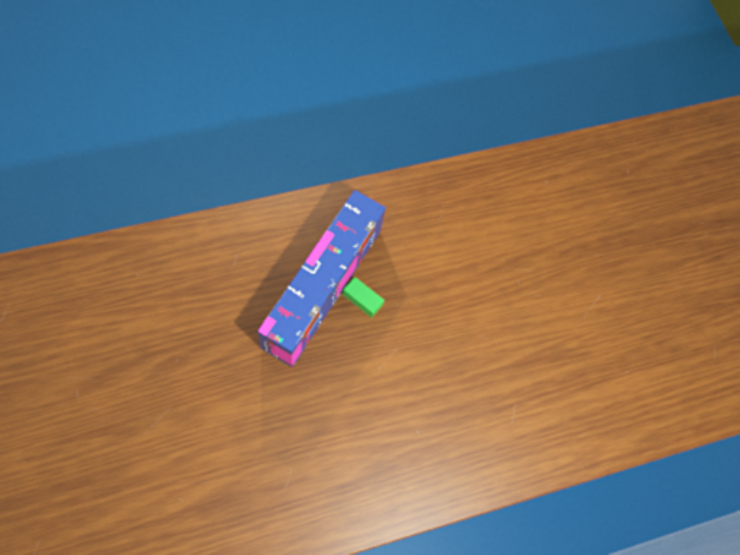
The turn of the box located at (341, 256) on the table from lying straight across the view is 60 degrees.
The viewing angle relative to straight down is 22 degrees.
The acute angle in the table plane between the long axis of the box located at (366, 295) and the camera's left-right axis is 39 degrees.
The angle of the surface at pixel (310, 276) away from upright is 90 degrees.
